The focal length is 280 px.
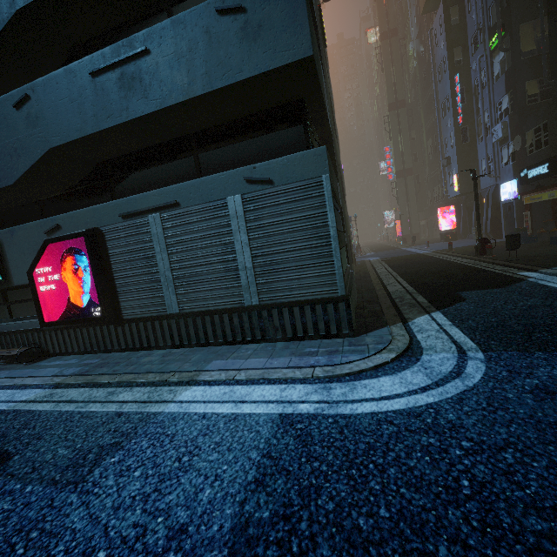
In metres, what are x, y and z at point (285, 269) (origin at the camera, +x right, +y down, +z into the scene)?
(0.14, -0.18, 5.36)

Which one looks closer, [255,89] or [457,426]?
[457,426]

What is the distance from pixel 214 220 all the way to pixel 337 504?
4863 mm

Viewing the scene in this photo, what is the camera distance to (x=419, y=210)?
132 ft

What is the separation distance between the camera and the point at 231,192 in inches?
216

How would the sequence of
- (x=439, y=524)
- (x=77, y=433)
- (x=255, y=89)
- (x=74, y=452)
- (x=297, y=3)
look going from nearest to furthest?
(x=439, y=524)
(x=74, y=452)
(x=77, y=433)
(x=297, y=3)
(x=255, y=89)

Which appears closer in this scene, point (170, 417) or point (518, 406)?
point (518, 406)

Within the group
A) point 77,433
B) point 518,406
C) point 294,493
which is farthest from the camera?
point 77,433

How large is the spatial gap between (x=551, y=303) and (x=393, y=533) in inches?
237

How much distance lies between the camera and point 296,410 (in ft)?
10.7

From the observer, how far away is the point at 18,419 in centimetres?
420

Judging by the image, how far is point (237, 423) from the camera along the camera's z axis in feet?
10.5

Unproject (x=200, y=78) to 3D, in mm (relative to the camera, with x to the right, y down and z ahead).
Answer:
(-1489, -3818, 5324)

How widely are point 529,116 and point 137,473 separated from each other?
76.1 feet

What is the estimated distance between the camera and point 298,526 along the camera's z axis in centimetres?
190

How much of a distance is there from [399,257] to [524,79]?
485 inches

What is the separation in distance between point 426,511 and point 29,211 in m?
11.8

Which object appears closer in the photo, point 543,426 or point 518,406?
point 543,426

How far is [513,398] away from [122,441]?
14.0 ft

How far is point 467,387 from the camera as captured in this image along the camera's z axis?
125 inches

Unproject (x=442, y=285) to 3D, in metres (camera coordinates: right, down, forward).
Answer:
(5.01, 0.23, 8.51)

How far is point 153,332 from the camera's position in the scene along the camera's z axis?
21.0 feet

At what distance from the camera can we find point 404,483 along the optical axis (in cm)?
210
